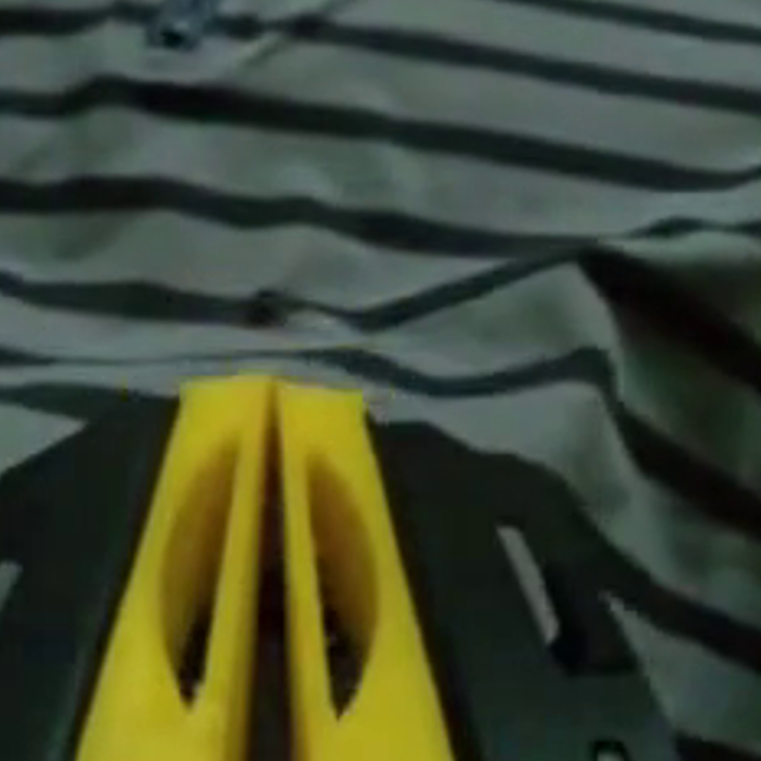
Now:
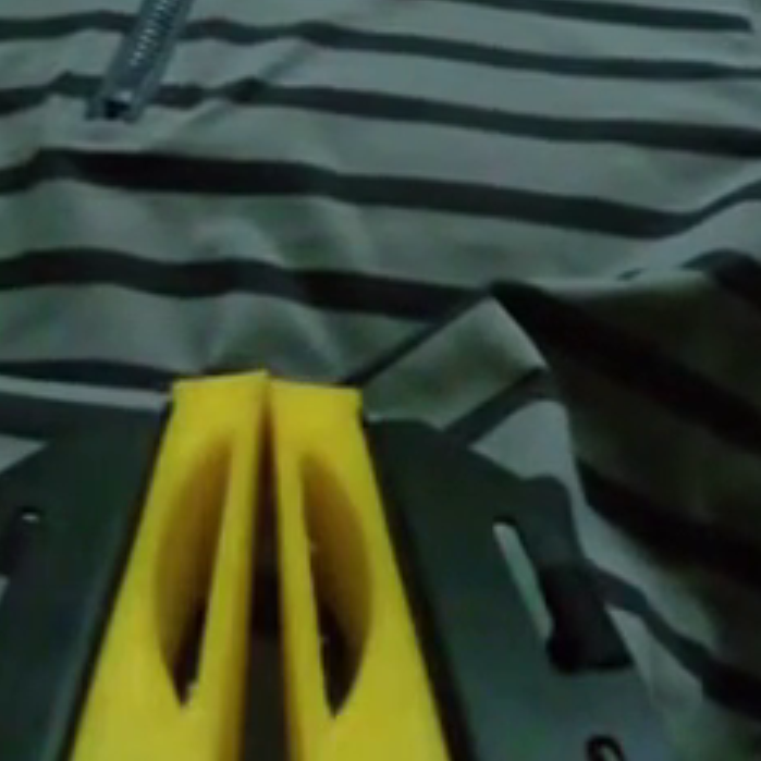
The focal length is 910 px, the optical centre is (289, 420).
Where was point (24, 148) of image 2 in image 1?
[78, 72]
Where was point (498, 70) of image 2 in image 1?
[555, 15]
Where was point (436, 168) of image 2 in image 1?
[492, 114]
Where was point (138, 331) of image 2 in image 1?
[194, 259]
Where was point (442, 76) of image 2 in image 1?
[500, 19]
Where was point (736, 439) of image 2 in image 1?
out of view
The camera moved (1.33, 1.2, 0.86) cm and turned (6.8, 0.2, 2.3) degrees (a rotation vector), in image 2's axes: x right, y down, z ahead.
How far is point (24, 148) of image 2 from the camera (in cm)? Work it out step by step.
Same point in image 1: (78, 72)
Lens distortion: too large to triangulate
Depth ≈ 27.7 cm
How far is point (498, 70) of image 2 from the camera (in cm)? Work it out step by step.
Same point in image 1: (555, 15)
Lens distortion: too large to triangulate
Depth ≈ 27.9 cm
